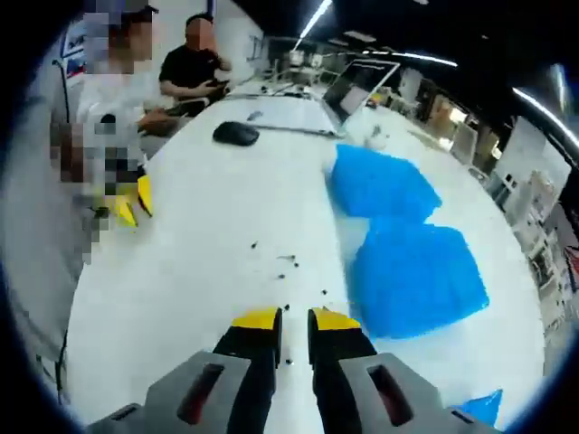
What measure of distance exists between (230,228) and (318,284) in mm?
117

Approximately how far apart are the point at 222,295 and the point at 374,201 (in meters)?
0.212

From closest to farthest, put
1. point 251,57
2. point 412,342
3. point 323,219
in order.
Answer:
1. point 412,342
2. point 323,219
3. point 251,57

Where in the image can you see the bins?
(411, 275)

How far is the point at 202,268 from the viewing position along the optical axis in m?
0.173

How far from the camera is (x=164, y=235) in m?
0.187

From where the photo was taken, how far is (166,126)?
0.557m

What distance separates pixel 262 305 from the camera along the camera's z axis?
160 mm

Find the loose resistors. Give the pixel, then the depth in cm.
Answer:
(296, 265), 19.4 cm

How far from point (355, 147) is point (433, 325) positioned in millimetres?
279

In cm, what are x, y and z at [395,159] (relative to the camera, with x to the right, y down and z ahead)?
(18.8, -11.0, 31.0)

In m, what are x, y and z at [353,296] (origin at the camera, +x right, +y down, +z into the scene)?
(0.060, 0.080, 0.179)

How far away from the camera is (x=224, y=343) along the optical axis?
0.219 feet

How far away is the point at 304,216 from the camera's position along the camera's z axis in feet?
0.801

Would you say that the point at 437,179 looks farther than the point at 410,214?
Yes

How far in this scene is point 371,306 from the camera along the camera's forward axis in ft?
0.508

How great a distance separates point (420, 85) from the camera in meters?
2.966

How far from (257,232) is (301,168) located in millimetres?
156

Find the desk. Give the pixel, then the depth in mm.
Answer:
(207, 225), 209 mm

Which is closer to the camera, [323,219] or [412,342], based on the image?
[412,342]
